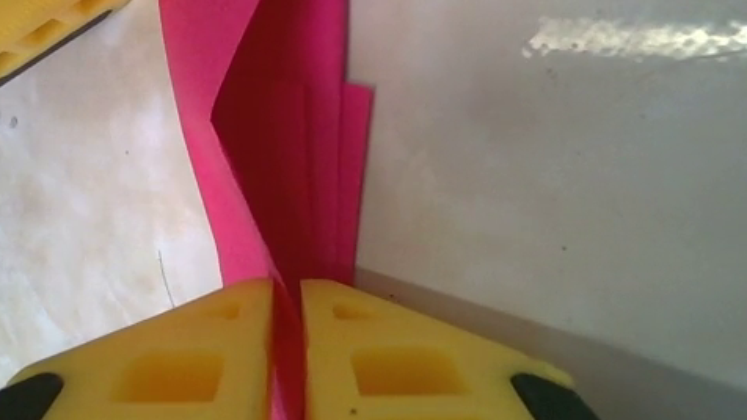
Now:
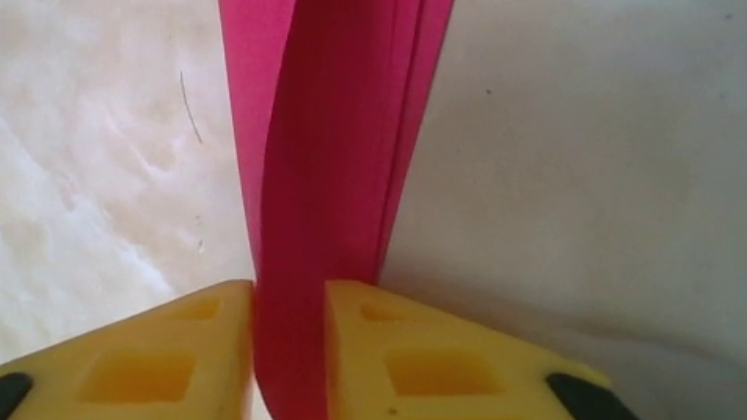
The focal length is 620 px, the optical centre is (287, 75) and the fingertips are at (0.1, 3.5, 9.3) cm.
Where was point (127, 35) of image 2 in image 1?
[118, 214]
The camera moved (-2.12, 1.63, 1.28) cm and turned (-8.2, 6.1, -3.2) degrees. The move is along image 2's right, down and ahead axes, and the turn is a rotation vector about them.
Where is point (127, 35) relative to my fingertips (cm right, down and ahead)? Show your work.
Match in image 1: (118, 214)
Lens distortion: small
Corrected for the turn = (118, 214) rotated by (8.2, -6.1, 3.2) degrees = (44, 115)
Disparity in x = 44 - 127 = -83 px
Pixels from centre = 44 - 287 = -243 px
Depth = (focal length * move right - pixels from centre * move ahead) / disparity = (620 * (-2.12) - (-243) * 1.28) / (-83) = (-1314.4 - (-311.04)) / (-83) = -1003.36 / (-83) = 12.1 cm
Right of the camera = (x - centre x) * depth / focal length = (127 - 287) * 12.1 / 620 = -3.1 cm
Down from the camera = (y - centre y) * depth / focal length = (35 - 75) * 12.1 / 620 = -0.8 cm
From the fingertips = (right, down, depth) - fingertips = (-3.1, -0.8, 12.1) - (0.1, 3.5, 9.3) = (-3.2, -4.3, 2.8) cm
Would the fingertips close on that exact spot? no
